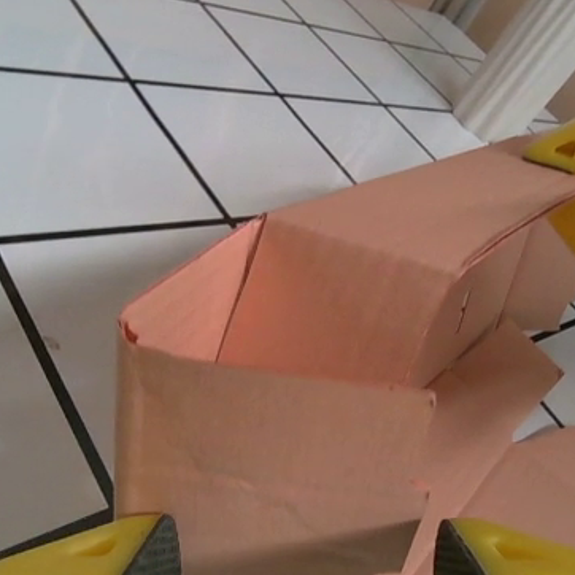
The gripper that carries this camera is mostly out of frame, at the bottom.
Camera frame question: should the TCP go up or down to point at the paper box at pixel (280, 358)?
up
From the tips of the fingers, how far forward along the approach axis is the paper box at pixel (280, 358)?
around 2.9 centimeters
